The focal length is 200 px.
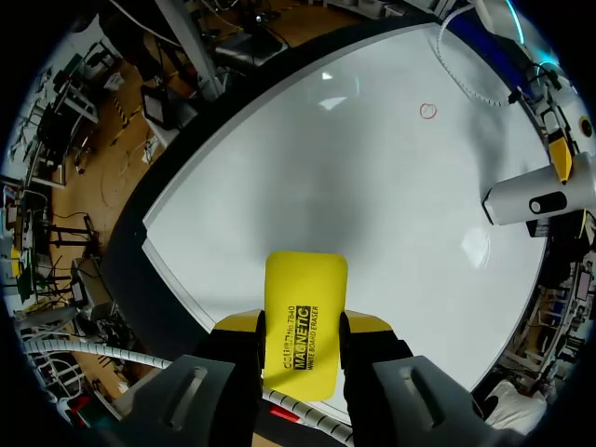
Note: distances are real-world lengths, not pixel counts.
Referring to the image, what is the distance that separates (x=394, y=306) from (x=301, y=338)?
12.0cm

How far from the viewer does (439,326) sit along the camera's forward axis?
17.1 cm

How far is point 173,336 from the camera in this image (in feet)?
0.578

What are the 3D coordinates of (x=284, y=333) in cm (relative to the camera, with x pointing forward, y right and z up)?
(10.2, -1.1, -6.1)

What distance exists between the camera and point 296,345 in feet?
0.330

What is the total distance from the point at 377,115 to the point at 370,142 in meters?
0.043

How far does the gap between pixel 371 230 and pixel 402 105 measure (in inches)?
6.58

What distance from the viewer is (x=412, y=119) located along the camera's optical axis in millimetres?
187

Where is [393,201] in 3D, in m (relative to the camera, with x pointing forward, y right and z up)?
(0.181, 0.090, 0.026)

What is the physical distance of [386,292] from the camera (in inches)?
6.89

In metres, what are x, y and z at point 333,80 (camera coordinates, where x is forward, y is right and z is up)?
(0.190, 0.038, 0.181)

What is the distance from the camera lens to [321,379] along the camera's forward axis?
9.0 centimetres

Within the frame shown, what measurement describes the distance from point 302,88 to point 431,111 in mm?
175

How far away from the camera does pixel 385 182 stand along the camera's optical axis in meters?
0.182

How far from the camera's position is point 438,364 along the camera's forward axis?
0.550 feet

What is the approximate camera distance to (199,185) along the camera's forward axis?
18.4 centimetres

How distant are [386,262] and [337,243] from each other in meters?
0.052

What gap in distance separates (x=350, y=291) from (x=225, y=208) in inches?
5.68
